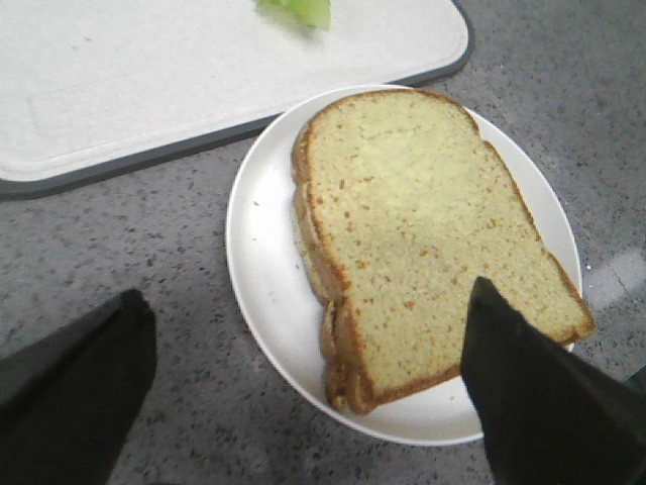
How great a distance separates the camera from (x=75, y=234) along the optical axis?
0.22 metres

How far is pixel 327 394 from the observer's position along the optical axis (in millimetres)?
200

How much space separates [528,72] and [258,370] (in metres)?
0.27

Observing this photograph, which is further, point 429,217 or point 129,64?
point 129,64

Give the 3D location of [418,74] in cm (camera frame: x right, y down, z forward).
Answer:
(5.8, -9.0, 30.6)

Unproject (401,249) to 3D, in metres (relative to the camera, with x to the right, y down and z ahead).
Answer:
(0.035, 0.013, 0.221)

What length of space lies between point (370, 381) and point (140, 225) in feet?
0.41

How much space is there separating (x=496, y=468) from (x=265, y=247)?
0.528 feet

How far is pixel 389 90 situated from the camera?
258mm

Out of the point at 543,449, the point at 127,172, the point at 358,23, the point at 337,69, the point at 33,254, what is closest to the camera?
the point at 543,449

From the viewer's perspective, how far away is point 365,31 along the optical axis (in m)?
0.31

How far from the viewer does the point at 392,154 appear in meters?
0.24

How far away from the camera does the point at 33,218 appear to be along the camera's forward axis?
221 millimetres

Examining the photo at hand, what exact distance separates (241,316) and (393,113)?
4.93 inches

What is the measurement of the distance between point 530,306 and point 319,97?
146 mm

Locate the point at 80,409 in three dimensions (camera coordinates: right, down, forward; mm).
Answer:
(-37, 29, 77)

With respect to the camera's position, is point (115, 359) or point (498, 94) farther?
point (498, 94)

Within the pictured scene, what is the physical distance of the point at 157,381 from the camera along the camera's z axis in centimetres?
20.6

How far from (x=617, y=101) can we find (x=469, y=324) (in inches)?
12.65

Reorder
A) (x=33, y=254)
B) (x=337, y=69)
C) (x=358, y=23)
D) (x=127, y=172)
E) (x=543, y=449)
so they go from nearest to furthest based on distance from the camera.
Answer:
(x=543, y=449)
(x=33, y=254)
(x=127, y=172)
(x=337, y=69)
(x=358, y=23)

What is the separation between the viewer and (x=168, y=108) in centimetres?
25.3

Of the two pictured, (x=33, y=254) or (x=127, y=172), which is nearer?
(x=33, y=254)

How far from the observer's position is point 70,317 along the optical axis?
0.21m
